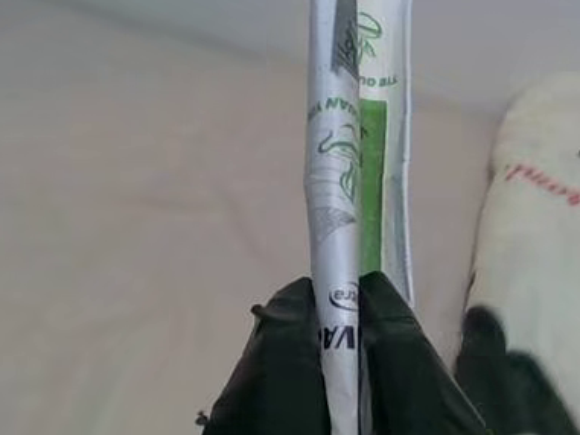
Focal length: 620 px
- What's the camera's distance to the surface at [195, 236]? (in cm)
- 58.3cm.
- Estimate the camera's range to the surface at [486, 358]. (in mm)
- 437mm.
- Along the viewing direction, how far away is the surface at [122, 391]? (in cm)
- 44.1cm.
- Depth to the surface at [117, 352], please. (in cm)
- 46.8cm.
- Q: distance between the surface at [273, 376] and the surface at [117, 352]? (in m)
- 0.425m.
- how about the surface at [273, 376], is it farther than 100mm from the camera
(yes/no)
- No.
